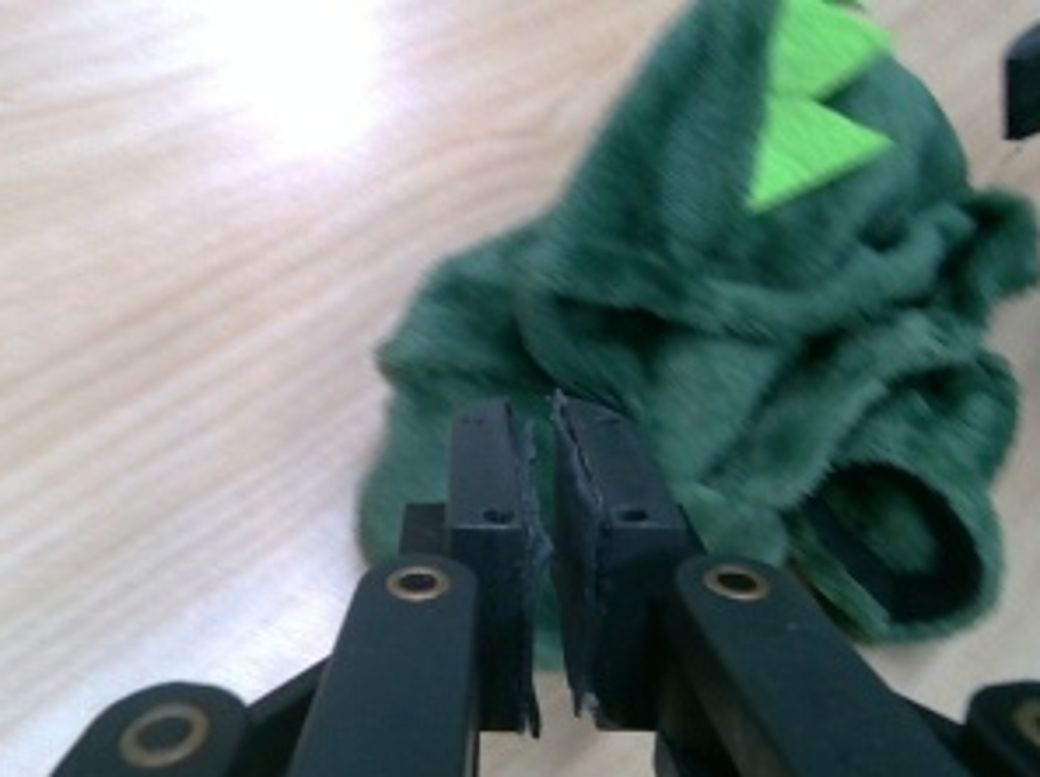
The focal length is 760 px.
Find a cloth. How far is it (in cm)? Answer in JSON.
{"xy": [768, 334], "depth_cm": 15.3}
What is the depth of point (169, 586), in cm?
17.3
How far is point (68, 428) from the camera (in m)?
0.189
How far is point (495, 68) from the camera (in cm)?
27.7
